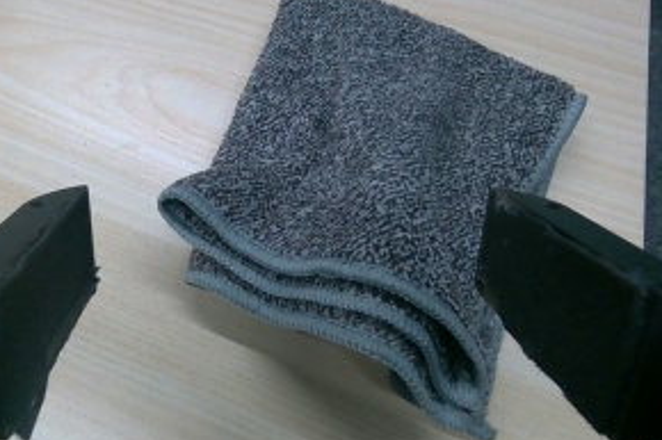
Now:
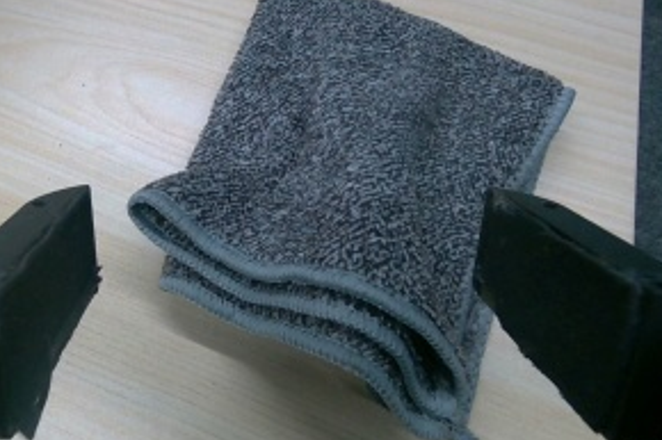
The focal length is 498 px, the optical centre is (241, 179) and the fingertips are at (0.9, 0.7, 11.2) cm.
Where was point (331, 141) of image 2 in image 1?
[354, 142]
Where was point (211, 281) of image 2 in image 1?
[237, 275]
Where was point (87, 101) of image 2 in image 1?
[111, 101]
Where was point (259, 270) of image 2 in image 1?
[285, 264]
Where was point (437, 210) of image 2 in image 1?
[454, 210]
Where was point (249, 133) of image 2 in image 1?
[273, 133]
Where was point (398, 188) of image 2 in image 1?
[421, 186]
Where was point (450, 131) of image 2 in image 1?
[467, 133]
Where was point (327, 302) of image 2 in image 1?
[354, 294]
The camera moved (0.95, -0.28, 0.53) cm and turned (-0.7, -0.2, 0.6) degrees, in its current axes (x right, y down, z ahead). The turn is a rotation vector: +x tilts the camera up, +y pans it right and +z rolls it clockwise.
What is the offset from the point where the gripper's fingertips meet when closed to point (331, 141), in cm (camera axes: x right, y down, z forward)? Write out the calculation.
Same point in image 1: (354, 142)
Lens distortion: small
Without the rotation = (354, 142) rotated by (0.7, 0.2, -0.6) degrees = (356, 135)
Parallax in x = 356 − 331 = 25 px
Pixels from centre = 356 − 241 = 115 px
Depth = (focal length × move right − pixels from centre × move ahead) ÷ parallax = (498 × 0.95 − 115 × 0.53) ÷ 25 = (473.1 − 60.95) ÷ 25 = 412.15 ÷ 25 = 16.5 cm
Right of the camera = (x − centre x) × depth ÷ focal length = (331 − 241) × 16.5 ÷ 498 = 3.0 cm
Down from the camera = (y − centre y) × depth ÷ focal length = (141 − 179) × 16.5 ÷ 498 = -1.3 cm
From the fingertips = (right, down, depth) − fingertips = (3.0, -1.3, 16.5) − (0.9, 0.7, 11.2) = (2.1, -2.0, 5.3) cm
If I closed now, would that point be between the fingertips? no
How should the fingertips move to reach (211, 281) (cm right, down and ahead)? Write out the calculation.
Same point in image 1: (237, 275)
Lens distortion: small
Without the rotation = (237, 275) rotated by (0.7, 0.2, -0.6) degrees = (240, 269)
Parallax in x = 240 − 211 = 29 px
Pixels from centre = 240 − 241 = -1 px
Depth = (focal length × move right − pixels from centre × move ahead) ÷ parallax = (498 × 0.95 − (-1) × 0.53) ÷ 29 = (473.1 − (-0.53)) ÷ 29 = 473.63 ÷ 29 = 16.3 cm
Right of the camera = (x − centre x) × depth ÷ focal length = (211 − 241) × 16.3 ÷ 498 = -1.0 cm
Down from the camera = (y − centre y) × depth ÷ focal length = (281 − 179) × 16.3 ÷ 498 = 3.3 cm
From the fingertips = (right, down, depth) − fingertips = (-1.0, 3.3, 16.3) − (0.9, 0.7, 11.2) = (-1.9, 2.6, 5.1) cm
If I closed now, would that point be between the fingertips? no
